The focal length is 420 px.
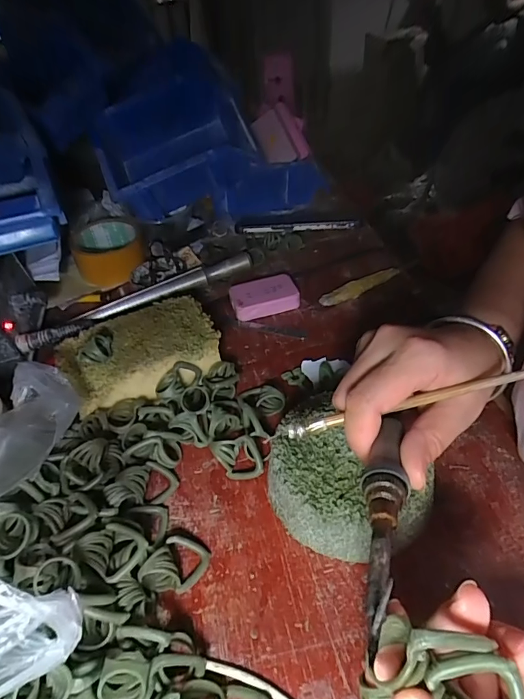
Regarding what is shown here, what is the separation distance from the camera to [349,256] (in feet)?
1.737

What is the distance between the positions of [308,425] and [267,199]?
0.445 metres

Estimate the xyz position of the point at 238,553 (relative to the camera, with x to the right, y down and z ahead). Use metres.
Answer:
(-0.015, 0.132, 0.273)

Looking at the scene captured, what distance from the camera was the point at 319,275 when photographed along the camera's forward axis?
0.508 meters

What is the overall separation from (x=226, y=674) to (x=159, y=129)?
1.874ft

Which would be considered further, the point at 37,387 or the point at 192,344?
the point at 192,344

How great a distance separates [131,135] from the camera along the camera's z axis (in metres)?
0.518

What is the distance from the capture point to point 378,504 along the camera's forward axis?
0.191 metres

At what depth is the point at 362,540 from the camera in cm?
24.7

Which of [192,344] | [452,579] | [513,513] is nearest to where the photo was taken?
[452,579]

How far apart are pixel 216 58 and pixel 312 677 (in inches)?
22.21

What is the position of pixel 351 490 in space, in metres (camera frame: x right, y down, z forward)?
(0.054, 0.084, 0.251)

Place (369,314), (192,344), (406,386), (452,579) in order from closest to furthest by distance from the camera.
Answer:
1. (406,386)
2. (452,579)
3. (192,344)
4. (369,314)

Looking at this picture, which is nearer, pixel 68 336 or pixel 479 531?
pixel 479 531

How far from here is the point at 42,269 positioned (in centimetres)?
46.6

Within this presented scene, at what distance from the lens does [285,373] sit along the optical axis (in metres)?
0.380

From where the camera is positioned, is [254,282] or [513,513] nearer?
[513,513]

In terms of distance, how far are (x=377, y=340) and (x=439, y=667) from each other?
15.6 centimetres

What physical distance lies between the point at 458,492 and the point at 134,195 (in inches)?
16.56

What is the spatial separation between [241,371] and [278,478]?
0.143 metres

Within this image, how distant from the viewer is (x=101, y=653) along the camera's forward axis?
0.222 m

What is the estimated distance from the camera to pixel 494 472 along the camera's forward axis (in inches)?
11.74

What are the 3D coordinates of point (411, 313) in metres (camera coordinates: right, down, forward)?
(0.155, -0.037, 0.435)
